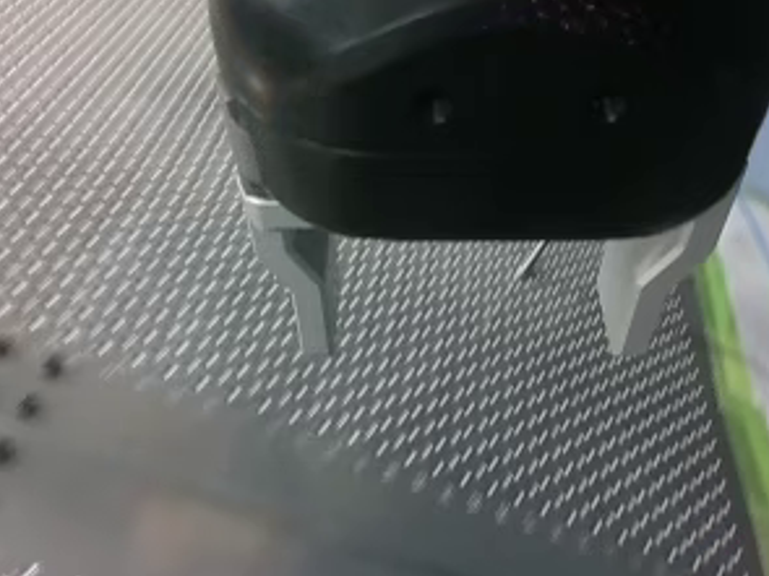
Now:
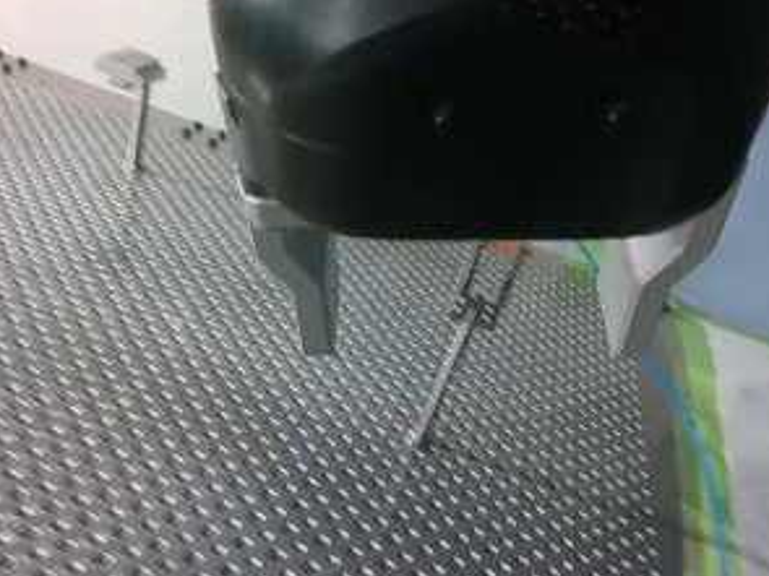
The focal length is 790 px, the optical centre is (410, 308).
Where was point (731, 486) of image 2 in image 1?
[732, 310]
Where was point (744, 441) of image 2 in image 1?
[737, 277]
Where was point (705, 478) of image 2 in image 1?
[715, 304]
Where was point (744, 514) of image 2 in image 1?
[742, 331]
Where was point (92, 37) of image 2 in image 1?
out of view
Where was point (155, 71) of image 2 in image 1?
out of view
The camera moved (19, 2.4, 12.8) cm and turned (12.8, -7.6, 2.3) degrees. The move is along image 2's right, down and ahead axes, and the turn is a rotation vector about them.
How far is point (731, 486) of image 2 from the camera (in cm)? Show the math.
In image 1: (732, 310)
Lens distortion: small
With the camera's turn undone = (732, 310) rotated by (-12.8, 7.6, -2.3) degrees = (876, 480)
Disparity in x = 876 − 731 = 145 px
Pixels from centre = 876 − 410 = 466 px
Depth = (focal length × move right − pixels from centre × move ahead) / disparity = (790 × 19 − 466 × 12.8) / 145 = (15010 − 5964.8) / 145 = 9045.2 / 145 = 62.4 cm
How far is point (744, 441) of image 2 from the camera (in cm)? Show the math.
In image 1: (737, 277)
Lens distortion: small
With the camera's turn undone = (737, 277) rotated by (-12.8, 7.6, -2.3) degrees = (876, 443)
Disparity in x = 876 − 744 = 132 px
Pixels from centre = 876 − 410 = 466 px
Depth = (focal length × move right − pixels from centre × move ahead) / disparity = (790 × 19 − 466 × 12.8) / 132 = (15010 − 5964.8) / 132 = 9045.2 / 132 = 68.5 cm
